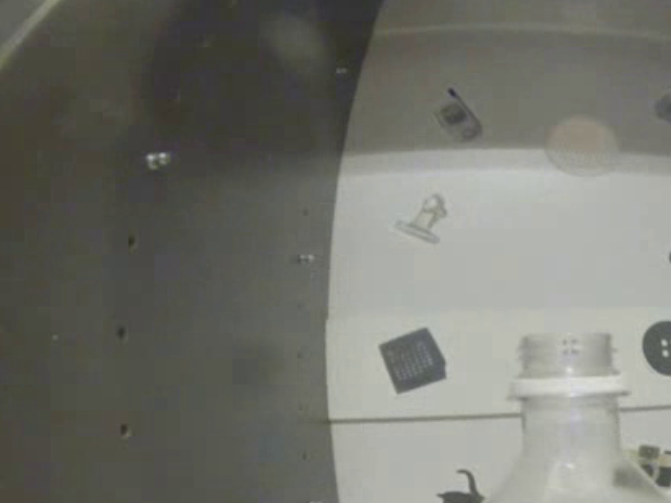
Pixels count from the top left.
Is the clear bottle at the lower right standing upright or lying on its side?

Standing upright

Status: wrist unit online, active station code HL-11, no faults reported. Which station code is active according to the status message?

The active station code is HL-11.

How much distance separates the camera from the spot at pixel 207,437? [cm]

20.6

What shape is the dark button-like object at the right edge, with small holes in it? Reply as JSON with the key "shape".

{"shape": "round"}

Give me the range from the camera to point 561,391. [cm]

10.7

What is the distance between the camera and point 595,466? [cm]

9.8

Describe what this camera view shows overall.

A dark grey curved surface with small holes and shiny spots fills the left side of the view. On the right is a pale background with small pictures or objects scattered over it, including a dark cube-like shape and something like an old mobile phone. The neck of a clear bottle rises in front at the lower right.

